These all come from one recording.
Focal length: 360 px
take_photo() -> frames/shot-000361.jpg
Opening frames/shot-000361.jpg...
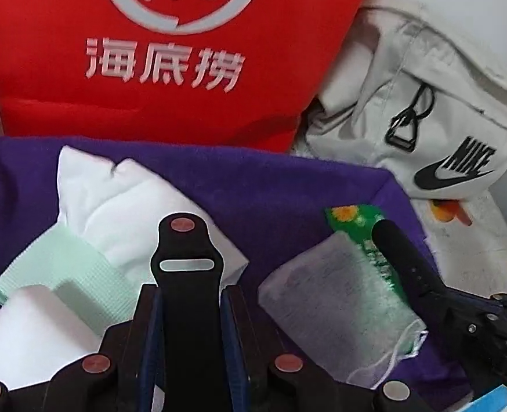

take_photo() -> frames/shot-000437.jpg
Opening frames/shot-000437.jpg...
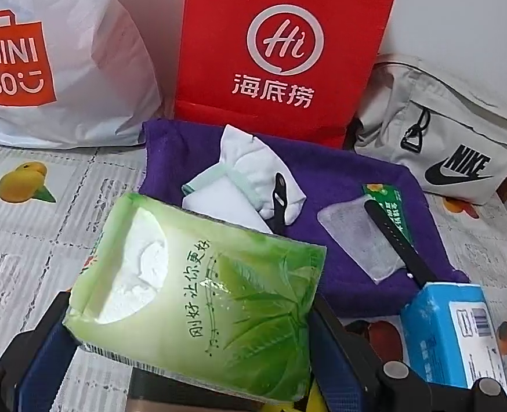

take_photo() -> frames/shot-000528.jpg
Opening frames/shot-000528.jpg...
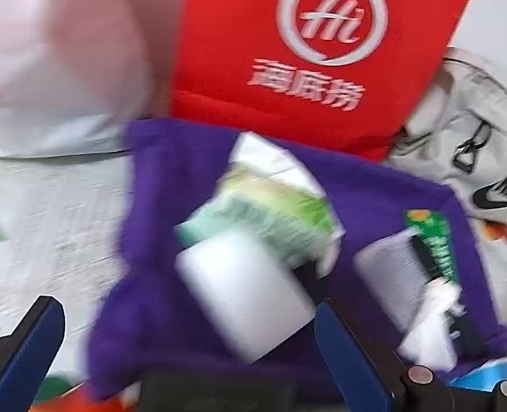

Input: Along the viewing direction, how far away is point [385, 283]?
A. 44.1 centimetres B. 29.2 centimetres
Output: B
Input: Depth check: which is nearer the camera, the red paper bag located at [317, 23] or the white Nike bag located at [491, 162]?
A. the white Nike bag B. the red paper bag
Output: B
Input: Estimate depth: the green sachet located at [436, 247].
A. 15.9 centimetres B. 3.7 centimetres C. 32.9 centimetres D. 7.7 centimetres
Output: C
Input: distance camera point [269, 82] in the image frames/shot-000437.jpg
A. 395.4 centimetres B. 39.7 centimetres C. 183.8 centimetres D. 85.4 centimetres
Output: B
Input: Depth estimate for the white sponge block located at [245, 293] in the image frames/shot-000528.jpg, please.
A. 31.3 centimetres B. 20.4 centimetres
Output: B
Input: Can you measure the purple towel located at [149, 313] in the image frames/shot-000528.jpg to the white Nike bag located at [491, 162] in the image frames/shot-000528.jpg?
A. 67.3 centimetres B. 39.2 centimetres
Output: B
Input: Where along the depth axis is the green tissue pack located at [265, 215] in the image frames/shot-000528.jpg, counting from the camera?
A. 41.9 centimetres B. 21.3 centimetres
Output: B
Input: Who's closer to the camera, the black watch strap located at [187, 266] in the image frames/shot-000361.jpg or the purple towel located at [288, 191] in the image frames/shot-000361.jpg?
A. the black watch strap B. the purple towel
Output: A
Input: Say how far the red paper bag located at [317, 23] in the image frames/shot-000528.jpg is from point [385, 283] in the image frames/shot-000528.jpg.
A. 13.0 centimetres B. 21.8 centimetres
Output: B
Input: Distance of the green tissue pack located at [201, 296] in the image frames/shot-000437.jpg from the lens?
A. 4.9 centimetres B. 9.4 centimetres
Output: B
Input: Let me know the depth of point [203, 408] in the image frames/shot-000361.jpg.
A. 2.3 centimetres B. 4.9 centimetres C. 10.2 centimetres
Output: C
